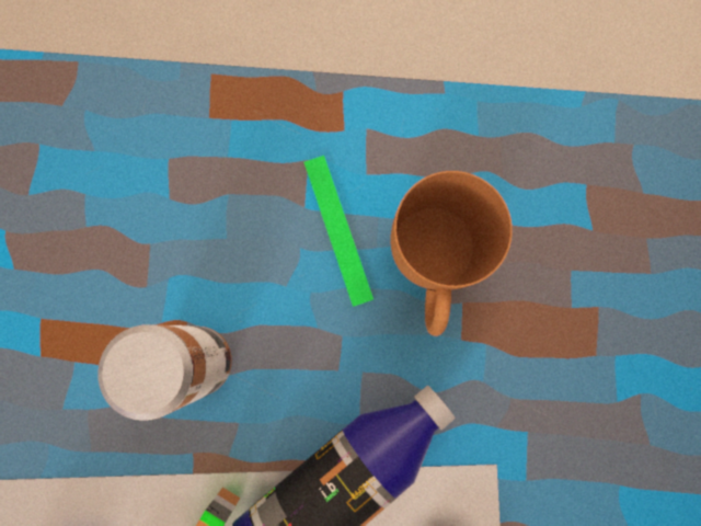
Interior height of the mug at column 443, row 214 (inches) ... 3.5
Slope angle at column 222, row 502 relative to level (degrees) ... 90
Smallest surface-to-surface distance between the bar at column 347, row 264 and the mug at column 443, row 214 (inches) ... 1.0
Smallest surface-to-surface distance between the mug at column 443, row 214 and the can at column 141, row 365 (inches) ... 5.4
